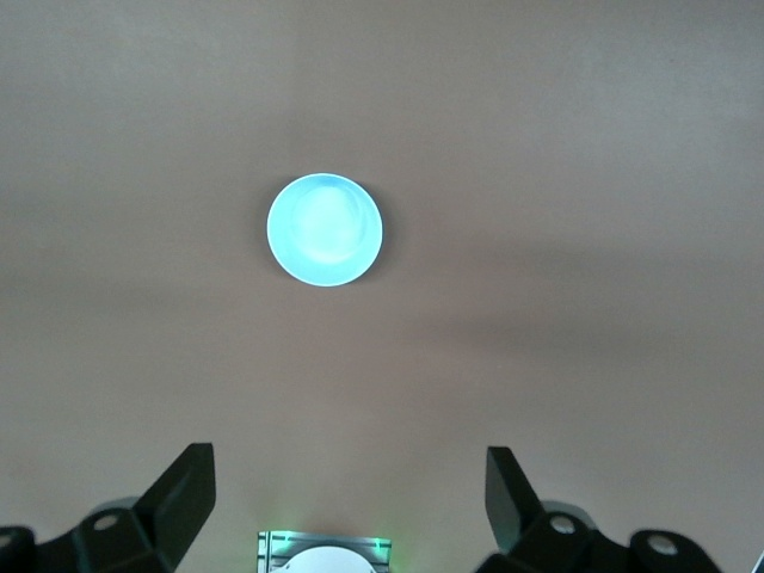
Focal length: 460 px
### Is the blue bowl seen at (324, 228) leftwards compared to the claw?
Yes.

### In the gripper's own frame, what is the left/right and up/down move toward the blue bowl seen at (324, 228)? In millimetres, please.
54 mm to the left; 85 mm up.

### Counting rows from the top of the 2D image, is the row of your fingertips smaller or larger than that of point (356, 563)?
Smaller.

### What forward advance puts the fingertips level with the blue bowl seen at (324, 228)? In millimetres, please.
370 mm.

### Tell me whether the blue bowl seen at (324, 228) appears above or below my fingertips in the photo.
Above.

